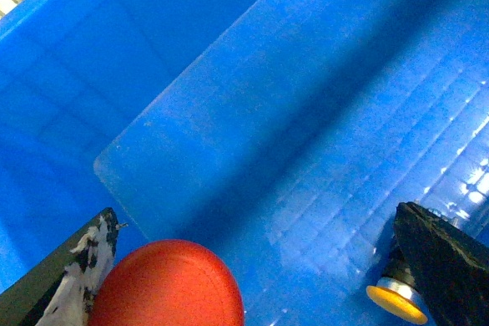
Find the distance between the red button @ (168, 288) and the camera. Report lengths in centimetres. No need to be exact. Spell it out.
Eight centimetres
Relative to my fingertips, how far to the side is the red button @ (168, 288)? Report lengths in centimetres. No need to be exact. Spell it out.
Left by two centimetres
